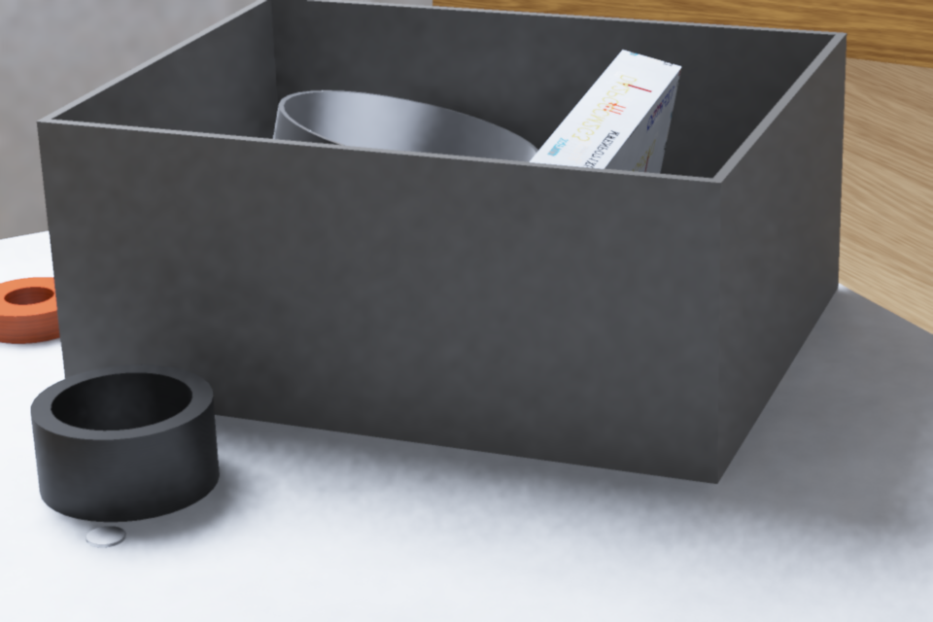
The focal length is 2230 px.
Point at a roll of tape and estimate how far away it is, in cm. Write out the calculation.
Location: (125, 458)
Edges: (35, 452), (215, 434)
Span in the image = sqrt((215 - 35)^2 + (452 - 434)^2) = 181 px
Physical span: about 9.6 cm
Depth = focal length * physical span / span in the image = 2230 * 9.6 / 181 = 118.3 cm
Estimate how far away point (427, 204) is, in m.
1.20
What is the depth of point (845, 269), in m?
3.52
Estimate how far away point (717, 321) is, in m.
1.16
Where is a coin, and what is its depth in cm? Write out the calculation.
Location: (106, 536)
Edges: (87, 539), (125, 534)
Span in the image = sqrt((125 - 87)^2 + (539 - 534)^2) = 38 px
Physical span: about 2.0 cm
Depth = focal length * physical span / span in the image = 2230 * 2.0 / 38 = 117.4 cm
